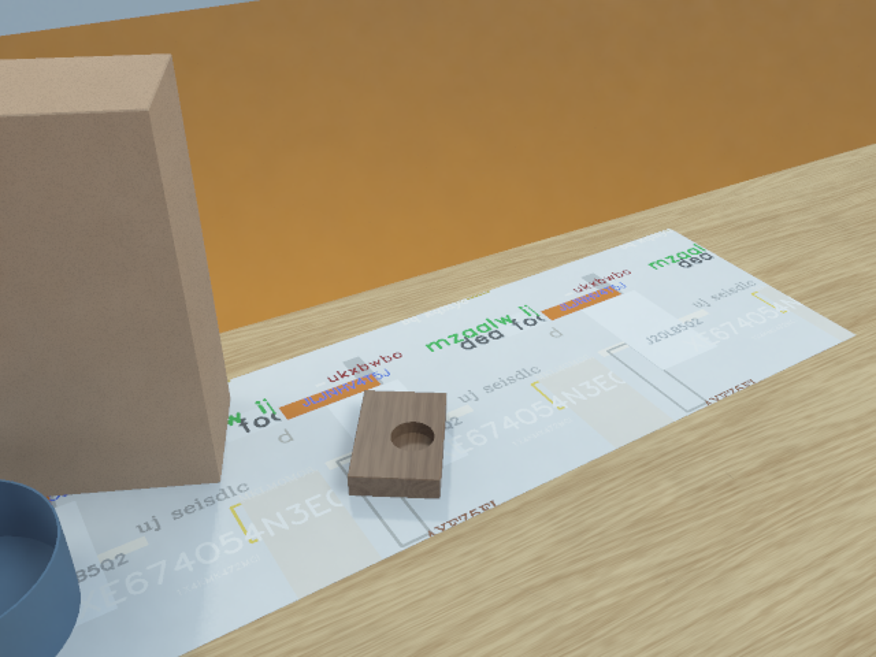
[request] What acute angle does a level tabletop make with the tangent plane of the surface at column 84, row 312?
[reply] around 90°
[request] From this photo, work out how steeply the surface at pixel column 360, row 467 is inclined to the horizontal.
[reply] around 0°
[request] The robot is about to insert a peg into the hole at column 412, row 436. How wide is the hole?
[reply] around 29 millimetres
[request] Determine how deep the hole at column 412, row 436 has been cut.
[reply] around 10 millimetres
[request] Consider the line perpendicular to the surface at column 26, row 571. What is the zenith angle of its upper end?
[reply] around 0°
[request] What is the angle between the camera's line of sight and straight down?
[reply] around 55°
